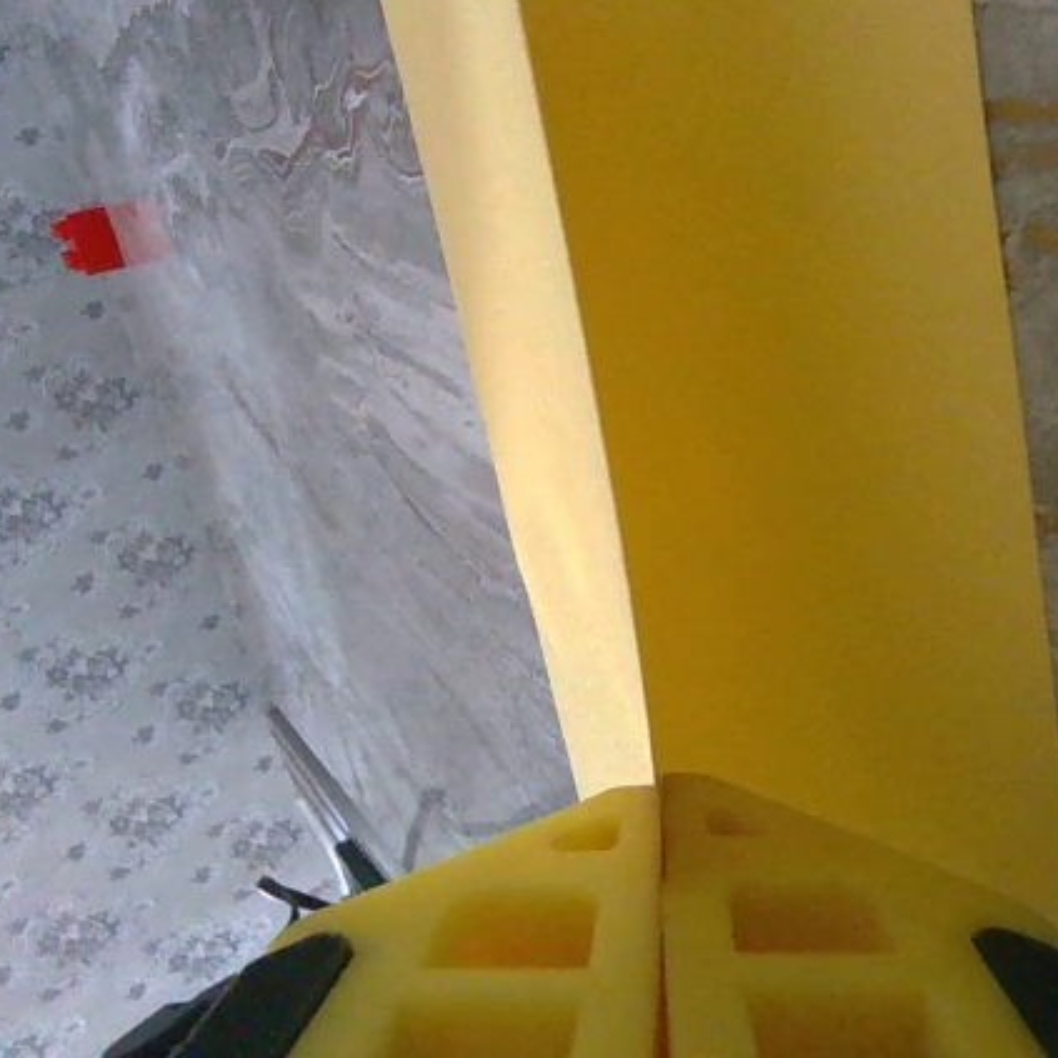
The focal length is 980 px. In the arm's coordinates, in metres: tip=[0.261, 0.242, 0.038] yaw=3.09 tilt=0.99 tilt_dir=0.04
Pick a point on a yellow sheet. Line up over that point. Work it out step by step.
Yellow sheet: pixel (776, 308)
Spot straight below the gripper: (849, 723)
Gap right in the picture ~ -0.001 m
Gap up in the picture ~ 0.050 m
Picture right, in the arm's axes = (cos(yaw), sin(yaw)) = (cos(3.09), sin(3.09)) = (-0.999, 0.052)
Picture up, in the arm's axes = (-sin(yaw), cos(yaw)) = (-0.052, -0.999)
Move = gap right * picture right + gap up * picture up = -0.001 * (-0.999, 0.052) + 0.050 * (-0.052, -0.999) = (-0.002, -0.050) m
Target = tip + move = (0.261, 0.242) + (-0.002, -0.050) = (0.259, 0.192) m
Distance to move = sqrt((-0.002)**2 + (-0.050)**2) = 0.050 m
Already lined up (within 0.02 m)? 0.050 >= 0.02, so no
